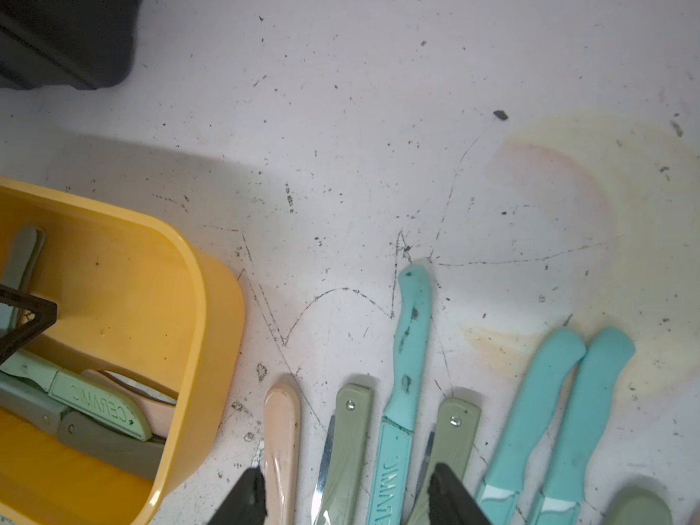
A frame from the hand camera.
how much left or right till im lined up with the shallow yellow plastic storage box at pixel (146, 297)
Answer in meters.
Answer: left by 0.142
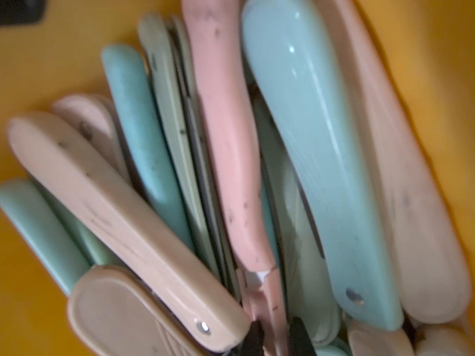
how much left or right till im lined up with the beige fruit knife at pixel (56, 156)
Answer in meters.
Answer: left by 0.064
